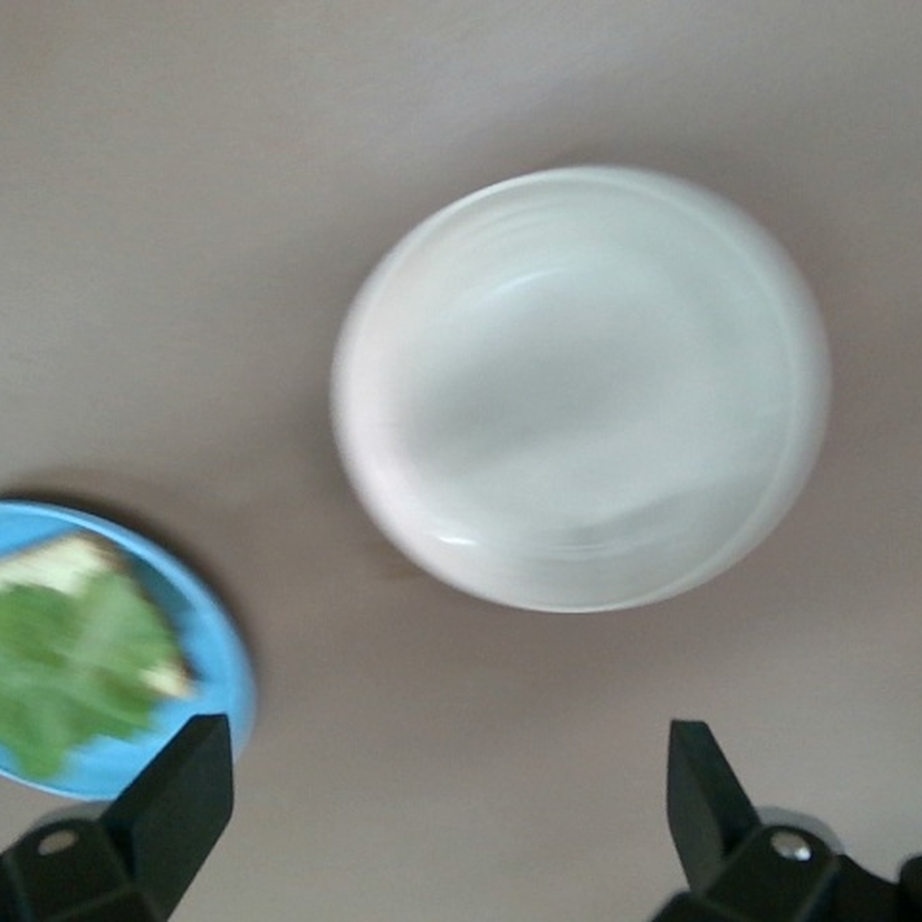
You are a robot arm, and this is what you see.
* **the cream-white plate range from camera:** 33 centimeters
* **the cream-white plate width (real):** 22 centimeters
